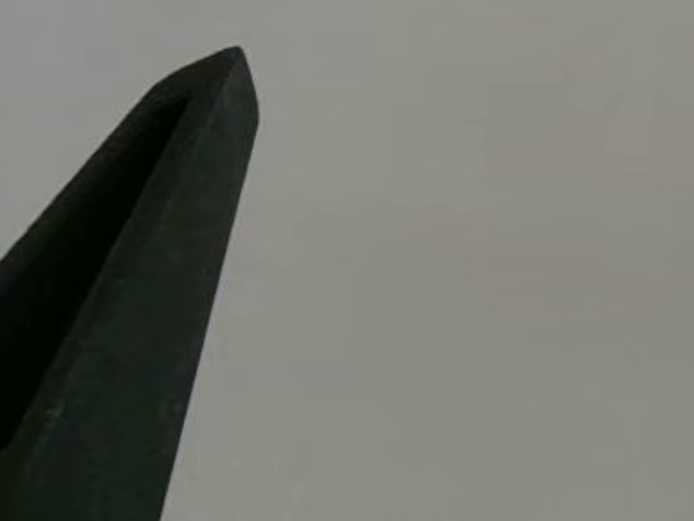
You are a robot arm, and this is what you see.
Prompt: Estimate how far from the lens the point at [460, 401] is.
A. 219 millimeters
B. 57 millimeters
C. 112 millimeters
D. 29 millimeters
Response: A

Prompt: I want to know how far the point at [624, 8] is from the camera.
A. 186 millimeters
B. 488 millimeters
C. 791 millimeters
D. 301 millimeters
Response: D

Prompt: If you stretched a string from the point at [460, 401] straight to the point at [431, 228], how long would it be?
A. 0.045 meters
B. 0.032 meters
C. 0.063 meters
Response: A

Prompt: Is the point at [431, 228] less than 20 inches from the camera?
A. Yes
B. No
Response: A

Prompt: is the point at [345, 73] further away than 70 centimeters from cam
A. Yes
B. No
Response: B

